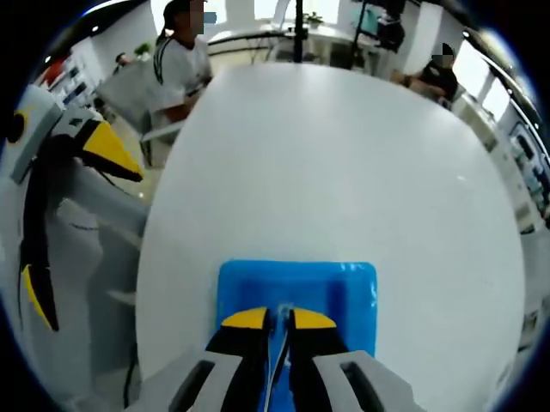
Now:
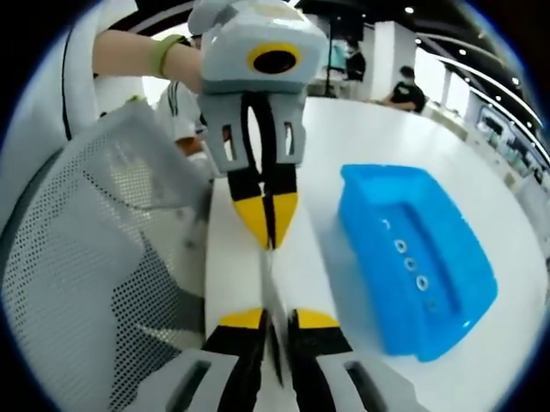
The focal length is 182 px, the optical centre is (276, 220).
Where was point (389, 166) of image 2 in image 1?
[303, 266]
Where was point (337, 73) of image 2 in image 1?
[367, 38]
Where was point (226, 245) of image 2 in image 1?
[149, 288]
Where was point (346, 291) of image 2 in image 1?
hidden
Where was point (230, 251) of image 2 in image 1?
[151, 295]
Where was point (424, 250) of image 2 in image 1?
hidden
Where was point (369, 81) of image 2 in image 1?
[405, 52]
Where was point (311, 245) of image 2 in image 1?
[204, 310]
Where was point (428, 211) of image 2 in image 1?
[353, 313]
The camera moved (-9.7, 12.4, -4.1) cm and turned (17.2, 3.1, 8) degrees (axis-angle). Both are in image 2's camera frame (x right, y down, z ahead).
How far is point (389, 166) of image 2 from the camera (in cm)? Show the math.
Match in image 1: (303, 266)
Lens distortion: too large to triangulate
Depth ≈ 15.7 cm
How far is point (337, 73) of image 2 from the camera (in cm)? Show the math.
Match in image 1: (367, 38)
Lens distortion: too large to triangulate
Depth ≈ 142.4 cm
